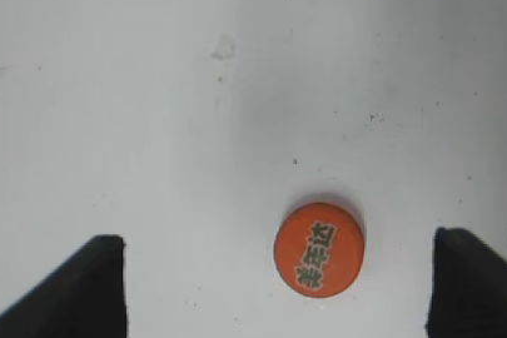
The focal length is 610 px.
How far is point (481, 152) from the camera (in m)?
0.194
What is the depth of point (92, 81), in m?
0.216
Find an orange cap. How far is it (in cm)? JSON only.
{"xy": [321, 239], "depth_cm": 19.7}
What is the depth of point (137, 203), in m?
0.217
